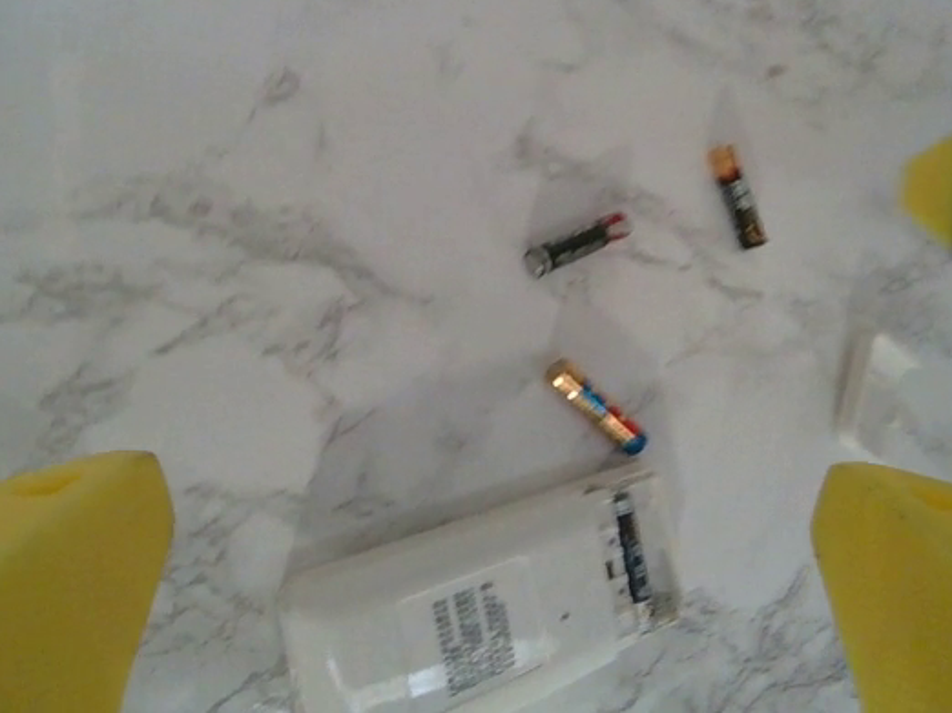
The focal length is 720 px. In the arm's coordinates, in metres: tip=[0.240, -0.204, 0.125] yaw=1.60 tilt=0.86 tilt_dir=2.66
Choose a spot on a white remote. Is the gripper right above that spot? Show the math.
White remote: pixel (455, 624)
Spot straight below the gripper: (283, 453)
Gap right in the image ≈ 0.045 m
Gap up in the image ≈ -0.045 m
Image right, in the arm's axes = (cos(yaw), sin(yaw)) = (cos(1.60), sin(1.60)) = (-0.029, 1.000)
Image up, in the arm's axes = (-sin(yaw), cos(yaw)) = (-1.000, -0.029)
Move = gap right × image right + gap up × image up = 0.045 × (-0.029, 1.000) + (-0.045) × (-1.000, -0.029) = (0.044, 0.046) m
New position = tip + move = (0.240, -0.204) + (0.044, 0.046) = (0.284, -0.158) m
Length of the move = √(0.044² + 0.046²) = 0.064 m
Lined up (within 0.02 m)? 0.064 ≥ 0.02, so no
